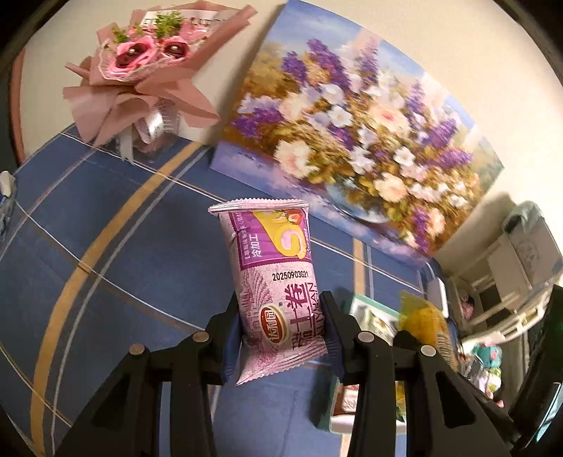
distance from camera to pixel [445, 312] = 40 cm
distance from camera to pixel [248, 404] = 21 cm
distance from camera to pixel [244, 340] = 10 cm
